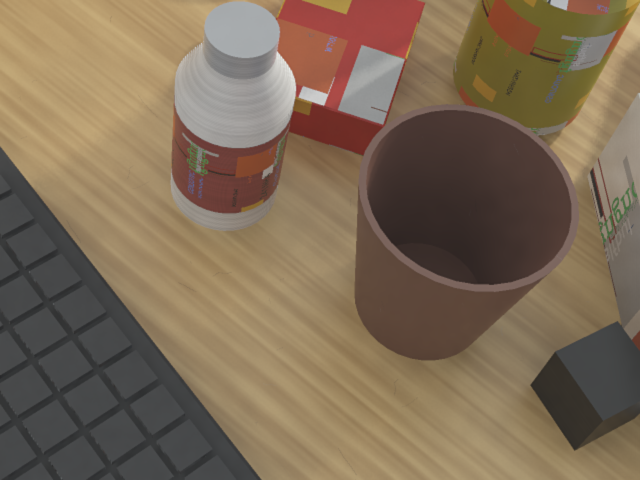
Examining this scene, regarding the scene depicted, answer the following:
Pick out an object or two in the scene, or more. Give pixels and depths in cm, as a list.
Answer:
- cup (455, 226): 49.9 cm
- block (592, 385): 45.0 cm

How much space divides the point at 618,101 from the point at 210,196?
242 millimetres

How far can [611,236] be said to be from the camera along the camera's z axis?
1.713 feet

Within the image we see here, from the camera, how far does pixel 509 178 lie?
46.5 cm

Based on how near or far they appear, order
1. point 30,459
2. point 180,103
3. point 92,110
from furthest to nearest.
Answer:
point 92,110, point 180,103, point 30,459

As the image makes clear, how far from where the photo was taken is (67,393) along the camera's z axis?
43.4 centimetres

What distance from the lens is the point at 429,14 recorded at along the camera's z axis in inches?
23.59

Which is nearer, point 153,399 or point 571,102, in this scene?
point 153,399

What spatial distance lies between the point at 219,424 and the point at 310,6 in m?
0.223

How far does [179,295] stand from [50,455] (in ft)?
0.314

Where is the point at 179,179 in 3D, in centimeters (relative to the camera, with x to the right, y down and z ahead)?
(-6.4, -2.8, 48.9)

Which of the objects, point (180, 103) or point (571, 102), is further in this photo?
point (571, 102)

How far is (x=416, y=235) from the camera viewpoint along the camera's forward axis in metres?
0.508

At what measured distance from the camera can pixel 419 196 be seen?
48.7 centimetres

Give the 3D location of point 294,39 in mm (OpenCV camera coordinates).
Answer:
(-13, -100, 537)

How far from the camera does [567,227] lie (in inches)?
16.82

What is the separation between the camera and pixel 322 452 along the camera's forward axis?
1.491ft
